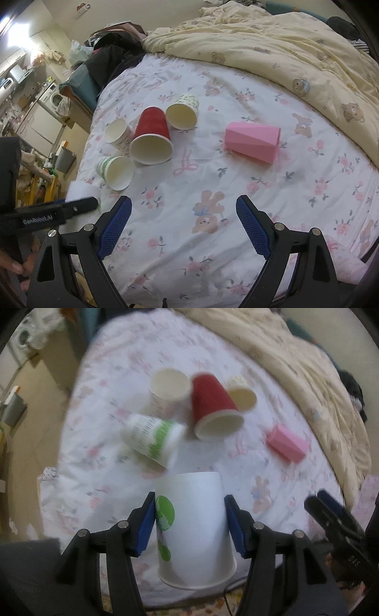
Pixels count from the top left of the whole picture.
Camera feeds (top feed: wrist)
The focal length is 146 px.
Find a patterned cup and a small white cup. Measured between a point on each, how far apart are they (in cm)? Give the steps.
Patterned cup: pixel (183, 115), depth ≈ 30.1 cm
Small white cup: pixel (117, 134), depth ≈ 30.2 cm
Gap across the image ≈ 15.4 cm
Depth gap = 30.2 − 30.1 = 0.1 cm
Straight-line distance = √(gap across the image² + depth gap²) = √(15.4² + 0.1²) = 15.4 cm
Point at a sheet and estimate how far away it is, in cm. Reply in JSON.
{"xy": [189, 237], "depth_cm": 20.9}
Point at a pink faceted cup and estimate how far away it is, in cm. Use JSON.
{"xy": [252, 141], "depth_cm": 21.5}
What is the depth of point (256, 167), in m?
0.239
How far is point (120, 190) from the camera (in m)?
0.289
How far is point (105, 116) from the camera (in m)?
0.474
